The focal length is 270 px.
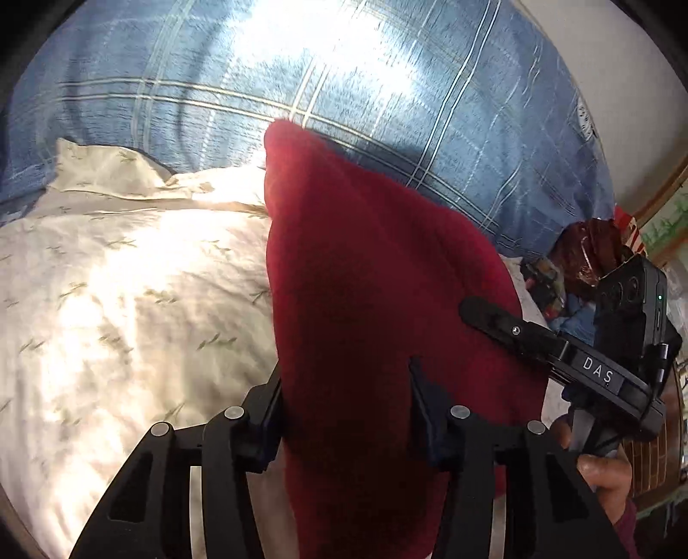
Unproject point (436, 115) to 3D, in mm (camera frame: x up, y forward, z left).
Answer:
(205, 243, -102)

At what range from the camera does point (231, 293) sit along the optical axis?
16.2 centimetres

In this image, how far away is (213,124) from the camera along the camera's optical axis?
17.9 cm

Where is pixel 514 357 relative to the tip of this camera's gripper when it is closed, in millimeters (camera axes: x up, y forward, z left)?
(-6, 11, -107)

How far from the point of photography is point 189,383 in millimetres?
119

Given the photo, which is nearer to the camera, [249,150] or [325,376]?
[325,376]

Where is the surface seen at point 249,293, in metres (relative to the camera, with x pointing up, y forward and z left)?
(0.000, 0.168, 0.065)

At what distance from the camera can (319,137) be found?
0.735 ft

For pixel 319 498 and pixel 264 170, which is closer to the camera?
pixel 319 498

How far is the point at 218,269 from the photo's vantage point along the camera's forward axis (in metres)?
0.168

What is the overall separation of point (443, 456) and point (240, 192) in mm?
242

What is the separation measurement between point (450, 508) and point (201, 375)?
0.132 metres

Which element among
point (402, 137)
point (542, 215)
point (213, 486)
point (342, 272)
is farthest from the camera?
point (542, 215)

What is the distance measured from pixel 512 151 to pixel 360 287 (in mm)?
355

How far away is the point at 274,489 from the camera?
0.106m

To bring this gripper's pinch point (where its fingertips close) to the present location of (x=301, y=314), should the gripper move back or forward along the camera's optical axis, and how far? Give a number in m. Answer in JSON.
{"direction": "back", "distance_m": 0.028}

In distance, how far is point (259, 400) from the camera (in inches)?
3.27

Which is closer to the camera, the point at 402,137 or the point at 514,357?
the point at 514,357

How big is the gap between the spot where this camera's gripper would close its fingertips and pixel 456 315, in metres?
0.071

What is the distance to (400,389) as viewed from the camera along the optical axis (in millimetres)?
97

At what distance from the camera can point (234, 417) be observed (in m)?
0.071

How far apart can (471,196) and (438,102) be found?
0.141 meters

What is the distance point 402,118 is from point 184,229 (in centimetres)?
23.8

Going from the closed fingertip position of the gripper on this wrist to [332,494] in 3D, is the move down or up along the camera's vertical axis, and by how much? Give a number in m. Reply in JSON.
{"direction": "down", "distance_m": 0.038}

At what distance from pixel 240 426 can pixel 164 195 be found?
0.713 ft

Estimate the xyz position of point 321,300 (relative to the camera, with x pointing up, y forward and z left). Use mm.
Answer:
(-3, 106, 10)

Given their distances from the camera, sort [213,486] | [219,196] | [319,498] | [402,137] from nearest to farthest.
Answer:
[213,486] → [319,498] → [219,196] → [402,137]
